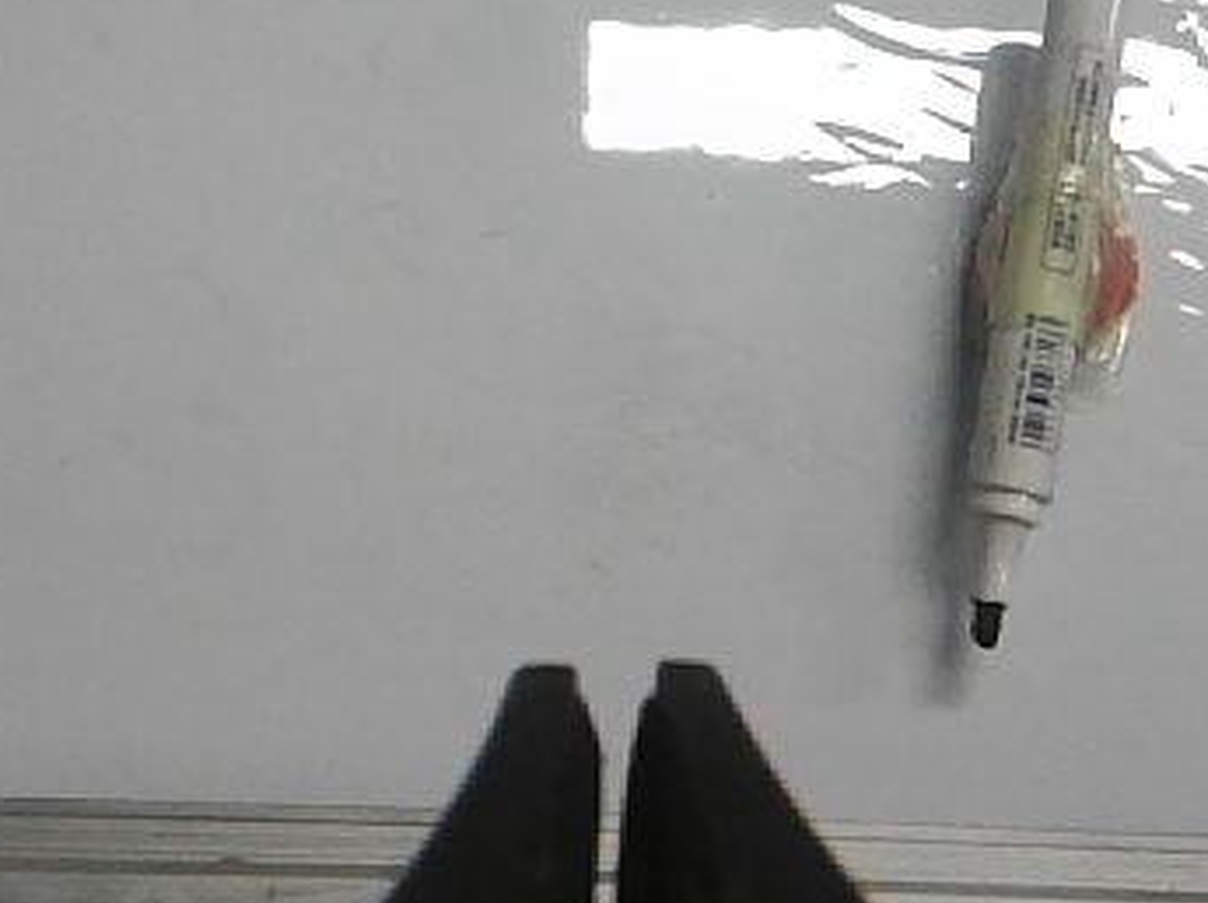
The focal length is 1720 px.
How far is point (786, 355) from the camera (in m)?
0.320
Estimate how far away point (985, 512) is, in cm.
29.8
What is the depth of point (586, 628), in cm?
29.8
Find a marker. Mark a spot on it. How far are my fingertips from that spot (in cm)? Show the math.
Where the fingertips would meet: at (616, 788), depth ≈ 11.6 cm
Marker: at (1034, 246), depth ≈ 30.7 cm
Forward = object depth − fingertip depth = 30.7 − 11.6 = 19.1 cm
Right of the fingertips ≈ 7.4 cm
Down from the fingertips ≈ -4.2 cm
Total distance = √(forward² + right² + down²) = √(19.1² + 7.4² + (-4.2)²) = 20.9 cm
